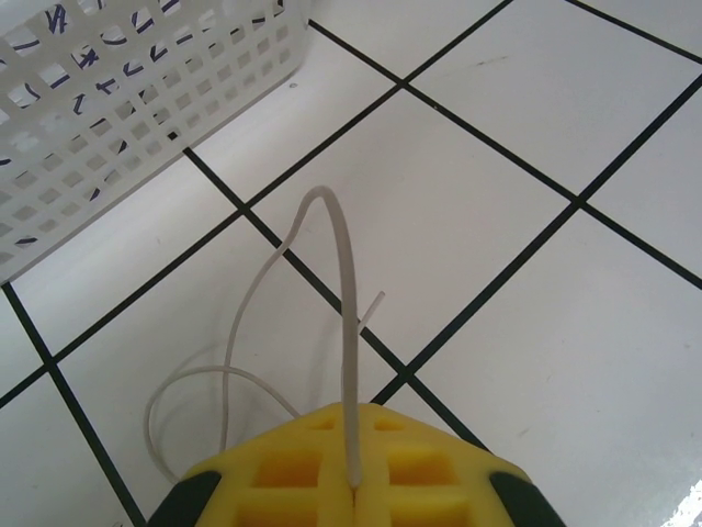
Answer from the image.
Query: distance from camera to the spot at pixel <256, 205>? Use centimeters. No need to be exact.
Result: Estimated at 19 cm.
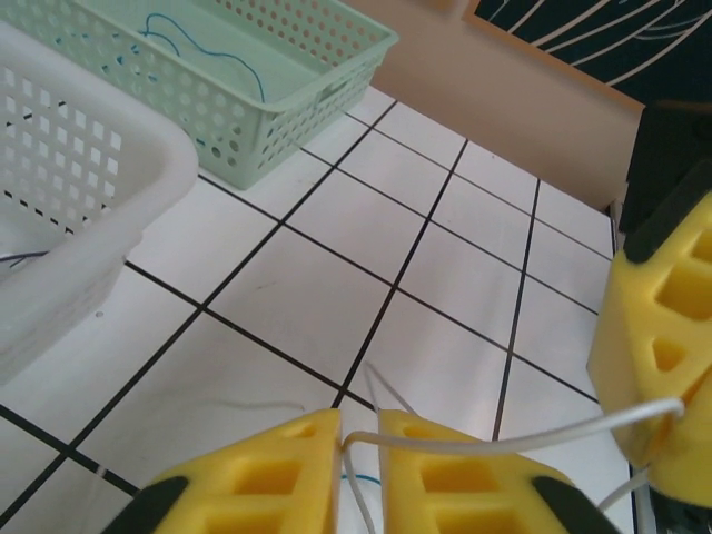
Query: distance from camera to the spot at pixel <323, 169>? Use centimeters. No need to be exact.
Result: Estimated at 40 cm.
